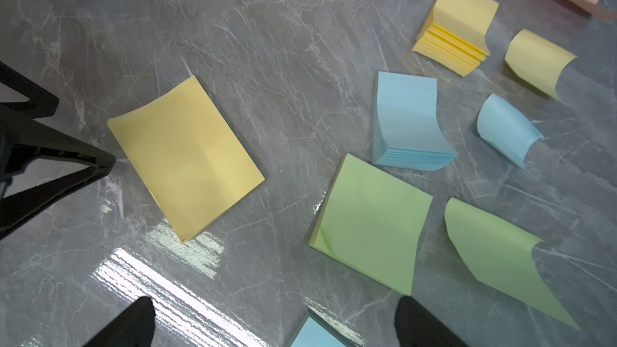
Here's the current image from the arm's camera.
**Will the fingertips go beyond the loose green page located at (505, 258) if the gripper is pushed forward 10cm?
[A] No
[B] Yes**
B

**Quick check: if the gripper pushes 30cm straight ahead, do the fingertips go beyond the curled blue page located at (506, 127)?
[A] No
[B] Yes**
B

**If the curled blue page located at (506, 127) were moved to the right, would it end up farther from the gripper?
[A] Yes
[B] No**
A

